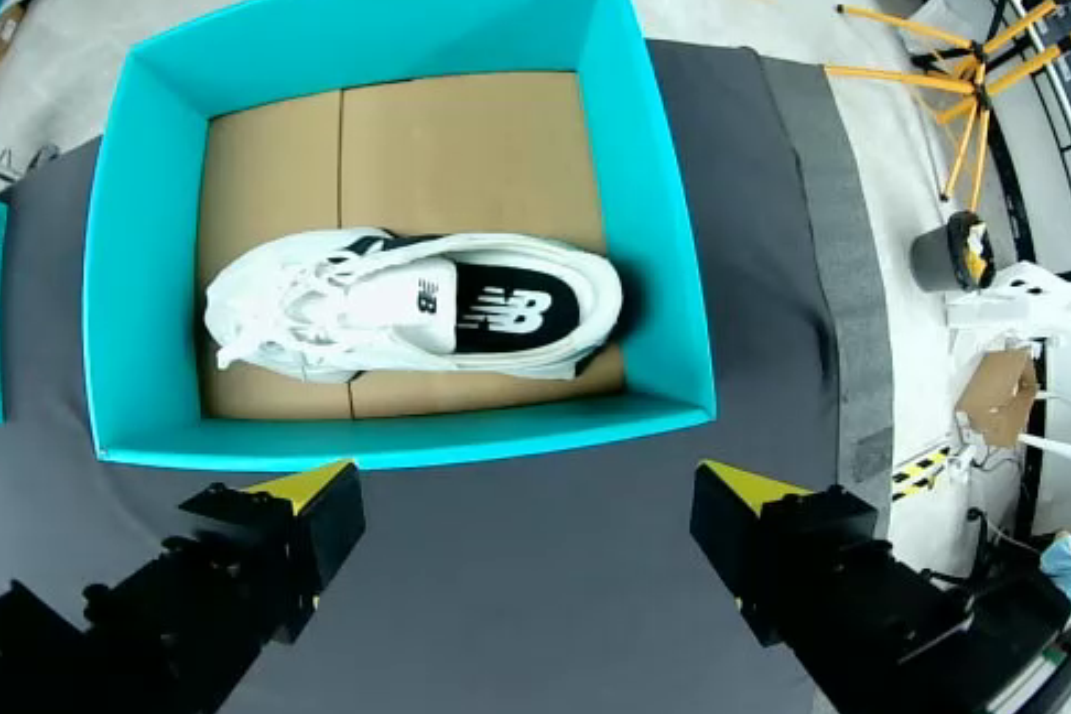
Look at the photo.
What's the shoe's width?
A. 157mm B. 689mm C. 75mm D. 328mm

C. 75mm

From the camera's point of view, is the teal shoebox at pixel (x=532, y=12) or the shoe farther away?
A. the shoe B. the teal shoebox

B. the teal shoebox

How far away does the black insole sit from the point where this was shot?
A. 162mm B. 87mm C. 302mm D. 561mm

C. 302mm

